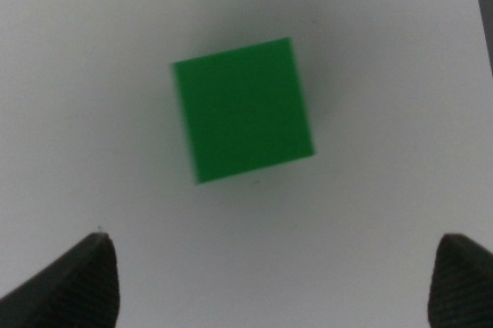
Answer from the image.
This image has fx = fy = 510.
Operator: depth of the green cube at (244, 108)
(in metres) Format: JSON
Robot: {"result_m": 0.204}
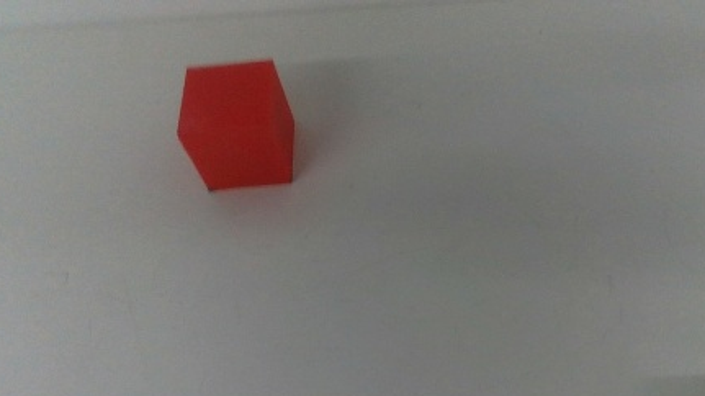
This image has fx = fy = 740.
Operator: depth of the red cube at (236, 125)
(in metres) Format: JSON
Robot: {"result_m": 0.403}
